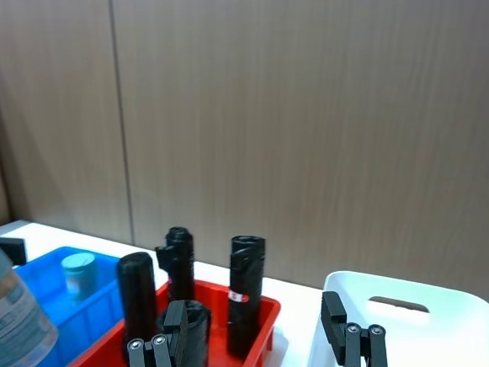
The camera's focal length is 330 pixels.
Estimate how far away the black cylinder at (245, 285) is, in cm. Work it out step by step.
True size ≈ 16.3 cm
Edges: (242, 356), (248, 236)
Size in pixels = √((248 − 242)² + (356 − 236)²) = 120 px
Distance from the camera = focal length × true size / size in pixels = 330 × 16.3 / 120 = 44.8 cm
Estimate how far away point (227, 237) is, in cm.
66.4
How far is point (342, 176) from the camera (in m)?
0.542
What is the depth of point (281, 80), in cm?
52.9
